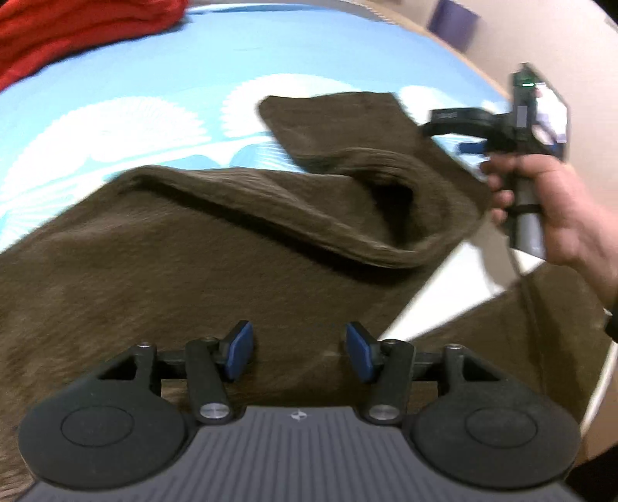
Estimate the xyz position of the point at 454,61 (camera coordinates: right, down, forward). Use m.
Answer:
(0.495, -0.639, 0.668)

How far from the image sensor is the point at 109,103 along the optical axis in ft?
0.962

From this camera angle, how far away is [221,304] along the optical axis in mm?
189

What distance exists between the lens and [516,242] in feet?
0.759

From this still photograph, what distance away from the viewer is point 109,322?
0.532 ft

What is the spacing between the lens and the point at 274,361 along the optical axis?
0.588ft

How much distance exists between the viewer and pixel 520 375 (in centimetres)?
20.9

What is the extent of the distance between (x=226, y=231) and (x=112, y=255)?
0.307ft

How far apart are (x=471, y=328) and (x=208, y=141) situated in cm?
32.0

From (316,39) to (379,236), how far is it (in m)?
0.554

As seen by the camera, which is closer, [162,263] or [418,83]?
[162,263]

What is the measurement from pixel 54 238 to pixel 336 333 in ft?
0.799

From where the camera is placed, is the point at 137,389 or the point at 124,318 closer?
the point at 137,389

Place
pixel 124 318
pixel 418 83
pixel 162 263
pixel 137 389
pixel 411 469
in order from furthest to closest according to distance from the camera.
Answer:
pixel 418 83
pixel 162 263
pixel 124 318
pixel 137 389
pixel 411 469

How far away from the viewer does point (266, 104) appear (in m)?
0.324

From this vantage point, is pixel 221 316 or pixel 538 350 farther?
pixel 538 350

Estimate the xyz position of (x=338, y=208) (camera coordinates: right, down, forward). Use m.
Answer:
(0.029, -0.040, 0.224)

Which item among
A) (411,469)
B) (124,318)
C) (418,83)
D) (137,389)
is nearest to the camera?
(411,469)

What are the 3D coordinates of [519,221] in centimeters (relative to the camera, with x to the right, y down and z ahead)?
(22.0, -3.8, 22.9)

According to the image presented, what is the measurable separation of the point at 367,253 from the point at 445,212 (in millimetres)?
81

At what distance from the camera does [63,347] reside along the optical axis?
0.466 feet

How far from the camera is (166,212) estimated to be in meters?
0.217

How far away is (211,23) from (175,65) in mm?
271
